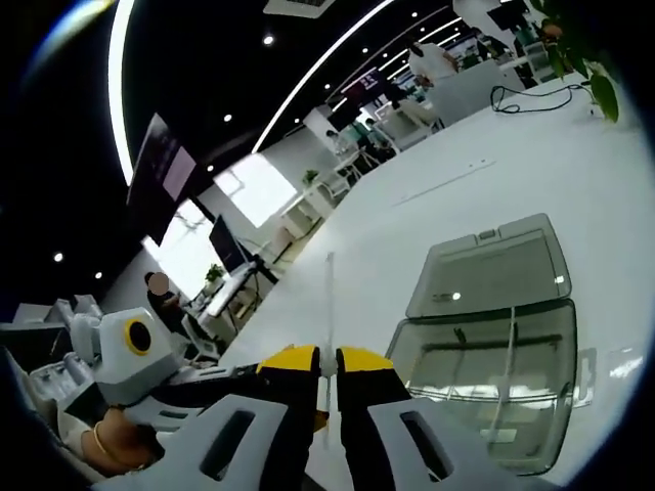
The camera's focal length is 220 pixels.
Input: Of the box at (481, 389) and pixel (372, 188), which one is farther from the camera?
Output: pixel (372, 188)
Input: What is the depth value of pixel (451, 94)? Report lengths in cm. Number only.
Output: 70.0
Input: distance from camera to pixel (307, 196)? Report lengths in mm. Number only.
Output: 3972
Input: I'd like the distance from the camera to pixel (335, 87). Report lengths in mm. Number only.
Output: 4598
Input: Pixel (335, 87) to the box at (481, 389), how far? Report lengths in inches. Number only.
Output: 249.1
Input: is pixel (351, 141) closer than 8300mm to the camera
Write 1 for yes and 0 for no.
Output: 1
